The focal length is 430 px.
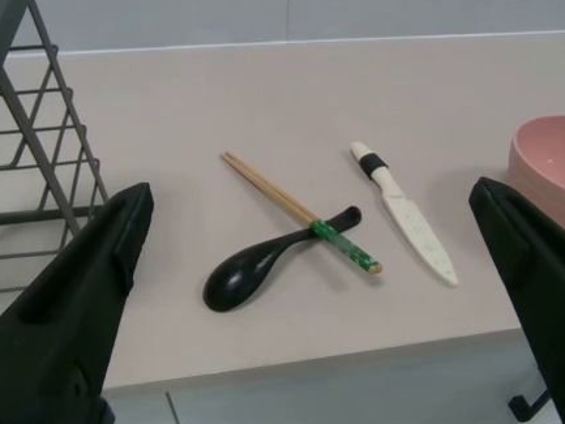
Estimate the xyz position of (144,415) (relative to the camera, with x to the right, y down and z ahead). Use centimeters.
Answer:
(-10.7, 15.8, 32.6)

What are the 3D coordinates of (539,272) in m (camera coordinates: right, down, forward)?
(0.059, 0.014, 0.097)

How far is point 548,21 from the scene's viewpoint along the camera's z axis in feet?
2.712

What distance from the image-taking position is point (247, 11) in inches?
27.76

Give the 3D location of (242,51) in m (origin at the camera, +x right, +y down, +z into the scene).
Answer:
(-0.069, -0.268, 0.719)

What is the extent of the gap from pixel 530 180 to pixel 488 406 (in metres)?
0.255

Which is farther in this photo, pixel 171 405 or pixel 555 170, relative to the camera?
pixel 555 170

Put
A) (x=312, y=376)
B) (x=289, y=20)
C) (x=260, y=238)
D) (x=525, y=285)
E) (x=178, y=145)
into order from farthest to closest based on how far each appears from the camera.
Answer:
(x=289, y=20) > (x=178, y=145) > (x=260, y=238) > (x=312, y=376) > (x=525, y=285)

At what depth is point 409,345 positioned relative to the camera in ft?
1.008

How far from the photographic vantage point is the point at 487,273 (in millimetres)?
359

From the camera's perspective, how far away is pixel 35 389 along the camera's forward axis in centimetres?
6.6

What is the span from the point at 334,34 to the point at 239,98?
27.6 cm

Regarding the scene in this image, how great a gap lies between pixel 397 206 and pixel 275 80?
32.3 centimetres

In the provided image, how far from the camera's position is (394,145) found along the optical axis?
0.509 meters

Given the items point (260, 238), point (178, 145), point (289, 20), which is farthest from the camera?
point (289, 20)

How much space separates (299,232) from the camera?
36.1 centimetres

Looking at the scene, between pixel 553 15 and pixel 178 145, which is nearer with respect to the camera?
pixel 178 145

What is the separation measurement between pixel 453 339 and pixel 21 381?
30.4cm

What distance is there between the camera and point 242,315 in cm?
32.2

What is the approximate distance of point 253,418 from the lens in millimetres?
363

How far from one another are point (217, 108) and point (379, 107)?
217mm

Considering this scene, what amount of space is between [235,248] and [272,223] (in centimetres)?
4.6

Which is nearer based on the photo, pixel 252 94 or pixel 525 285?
pixel 525 285
